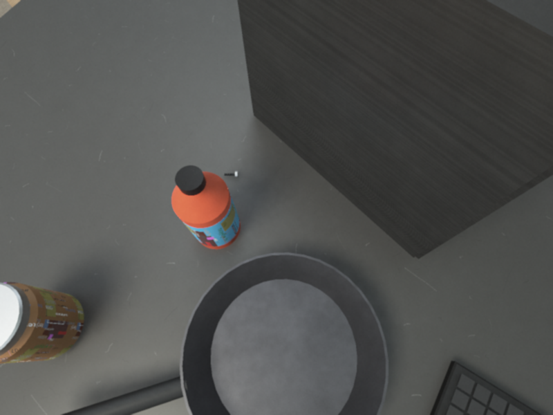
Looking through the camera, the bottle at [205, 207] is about 0.360 m away.
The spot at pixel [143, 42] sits 0.636 m from the camera.
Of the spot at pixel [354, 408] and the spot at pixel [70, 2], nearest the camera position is the spot at pixel [354, 408].
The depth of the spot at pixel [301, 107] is 0.421 m.
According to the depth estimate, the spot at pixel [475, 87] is 0.224 m from the camera.
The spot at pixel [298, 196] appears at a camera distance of 0.499 m.
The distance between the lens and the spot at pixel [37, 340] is 0.355 m.
